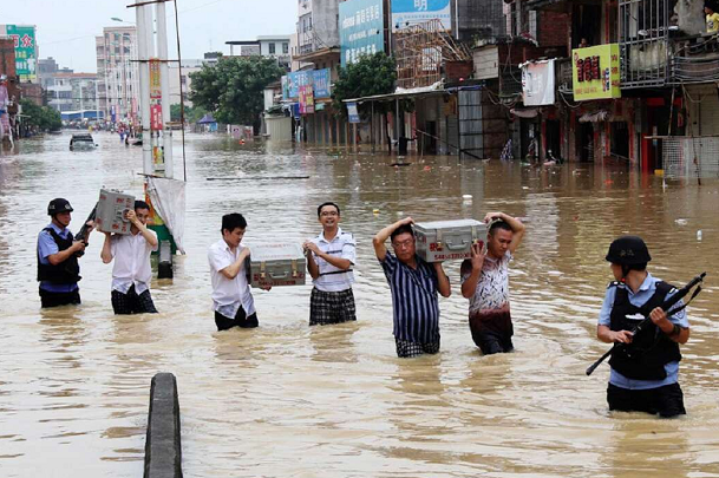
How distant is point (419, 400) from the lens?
7756 millimetres

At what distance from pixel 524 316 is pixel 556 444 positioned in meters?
4.54

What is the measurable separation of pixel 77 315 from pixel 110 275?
3.56 m

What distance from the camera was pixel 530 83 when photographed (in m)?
43.0

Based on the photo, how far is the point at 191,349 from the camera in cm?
972

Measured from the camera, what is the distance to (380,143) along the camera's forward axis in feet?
240

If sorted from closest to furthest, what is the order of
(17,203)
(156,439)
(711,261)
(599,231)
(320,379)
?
(156,439), (320,379), (711,261), (599,231), (17,203)

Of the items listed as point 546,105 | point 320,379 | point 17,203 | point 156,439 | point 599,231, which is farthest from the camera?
point 546,105

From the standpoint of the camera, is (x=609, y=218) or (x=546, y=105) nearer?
(x=609, y=218)

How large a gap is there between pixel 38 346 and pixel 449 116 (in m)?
49.1

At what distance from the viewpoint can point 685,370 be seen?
28.2ft

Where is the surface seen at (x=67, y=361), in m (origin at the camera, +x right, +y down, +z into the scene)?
(-2.21, 0.93, 9.31)

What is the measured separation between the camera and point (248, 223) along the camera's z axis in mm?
21261

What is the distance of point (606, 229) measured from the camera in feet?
60.9

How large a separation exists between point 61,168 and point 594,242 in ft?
116

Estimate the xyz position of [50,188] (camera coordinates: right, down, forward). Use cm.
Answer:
(-856, -140, 3402)

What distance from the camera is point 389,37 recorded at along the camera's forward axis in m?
69.8

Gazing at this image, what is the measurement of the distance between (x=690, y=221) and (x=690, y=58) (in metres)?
11.8

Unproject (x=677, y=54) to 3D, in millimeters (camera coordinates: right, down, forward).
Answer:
(7950, -4610, 30708)

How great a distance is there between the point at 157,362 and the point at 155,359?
16 cm

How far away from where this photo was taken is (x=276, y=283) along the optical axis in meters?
9.81

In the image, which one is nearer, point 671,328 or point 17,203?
point 671,328

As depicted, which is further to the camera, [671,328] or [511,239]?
[511,239]
